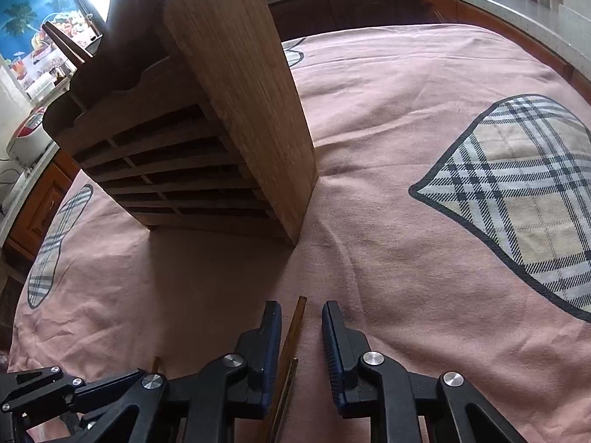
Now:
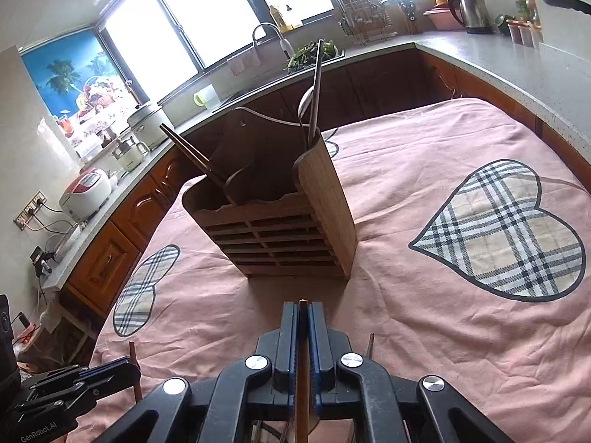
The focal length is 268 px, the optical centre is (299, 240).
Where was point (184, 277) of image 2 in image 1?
[88, 228]
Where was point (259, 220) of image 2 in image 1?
[124, 132]
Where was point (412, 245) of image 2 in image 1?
[415, 192]
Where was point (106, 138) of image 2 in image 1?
[59, 75]
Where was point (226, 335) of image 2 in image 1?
[114, 322]
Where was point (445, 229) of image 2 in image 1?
[472, 173]
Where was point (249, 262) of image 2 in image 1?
[140, 207]
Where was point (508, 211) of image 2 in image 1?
[563, 165]
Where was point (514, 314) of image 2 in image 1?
[581, 346]
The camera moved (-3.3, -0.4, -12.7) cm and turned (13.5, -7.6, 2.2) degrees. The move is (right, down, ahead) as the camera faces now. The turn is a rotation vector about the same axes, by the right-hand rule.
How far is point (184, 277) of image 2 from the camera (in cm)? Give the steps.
In image 1: (88, 228)
Lens distortion: too large to triangulate
Estimated depth ~ 39.6 cm
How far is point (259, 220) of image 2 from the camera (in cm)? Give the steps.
In image 1: (124, 132)
Lens distortion: too large to triangulate
Estimated depth ~ 24.5 cm
